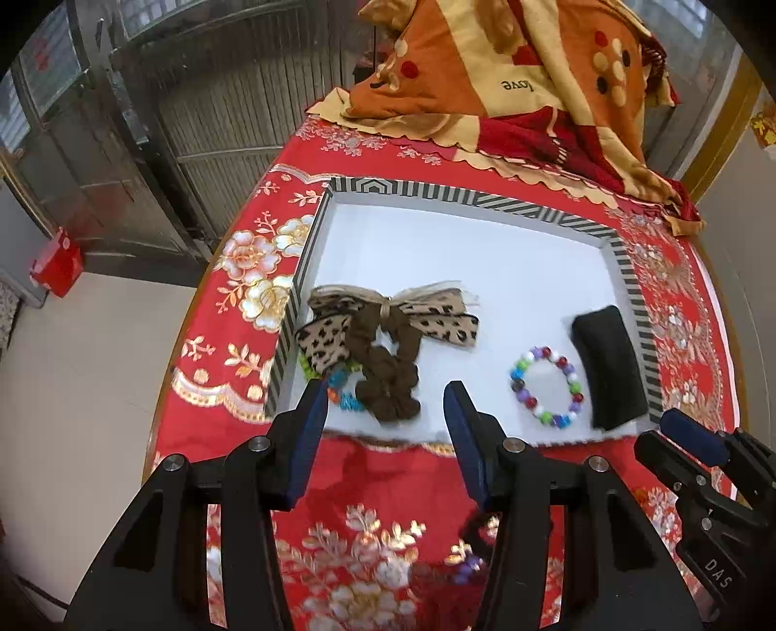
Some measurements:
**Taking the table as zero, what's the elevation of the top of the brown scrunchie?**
About 3.3 cm.

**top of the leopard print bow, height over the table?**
About 3.6 cm.

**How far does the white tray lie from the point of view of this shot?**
About 27.1 cm.

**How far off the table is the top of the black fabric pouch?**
About 3.8 cm.

